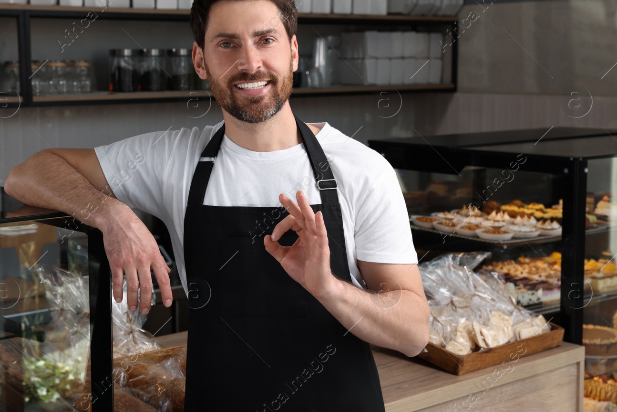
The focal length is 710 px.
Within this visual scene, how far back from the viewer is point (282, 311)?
4.66ft

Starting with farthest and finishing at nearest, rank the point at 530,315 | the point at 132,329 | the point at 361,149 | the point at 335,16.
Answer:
the point at 335,16 > the point at 530,315 > the point at 132,329 > the point at 361,149

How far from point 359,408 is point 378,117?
3.50 meters

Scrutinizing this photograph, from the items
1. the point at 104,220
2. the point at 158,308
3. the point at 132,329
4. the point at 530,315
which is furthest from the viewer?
the point at 158,308

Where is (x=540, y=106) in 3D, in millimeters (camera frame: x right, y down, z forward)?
(1326, -570, 4111)

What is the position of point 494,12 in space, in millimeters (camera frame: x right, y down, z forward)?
(1142, -1186, 4399)

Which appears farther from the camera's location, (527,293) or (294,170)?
(527,293)

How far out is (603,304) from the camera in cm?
243

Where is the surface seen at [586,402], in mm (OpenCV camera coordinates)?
(933, 659, 2429)

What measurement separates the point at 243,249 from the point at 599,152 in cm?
130

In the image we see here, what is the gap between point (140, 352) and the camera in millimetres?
1717

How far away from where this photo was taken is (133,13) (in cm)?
346

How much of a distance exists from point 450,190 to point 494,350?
0.71 m

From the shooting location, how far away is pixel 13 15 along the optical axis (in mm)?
3118

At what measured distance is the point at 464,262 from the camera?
7.52 feet

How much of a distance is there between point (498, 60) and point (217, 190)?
333 cm

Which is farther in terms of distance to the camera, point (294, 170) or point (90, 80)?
point (90, 80)

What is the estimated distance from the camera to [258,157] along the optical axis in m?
1.48

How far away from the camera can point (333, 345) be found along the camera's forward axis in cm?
143

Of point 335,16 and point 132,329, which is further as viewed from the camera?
point 335,16

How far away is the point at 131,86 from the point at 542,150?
6.93ft

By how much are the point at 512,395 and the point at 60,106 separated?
7.85ft

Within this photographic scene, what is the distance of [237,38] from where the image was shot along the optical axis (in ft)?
4.63
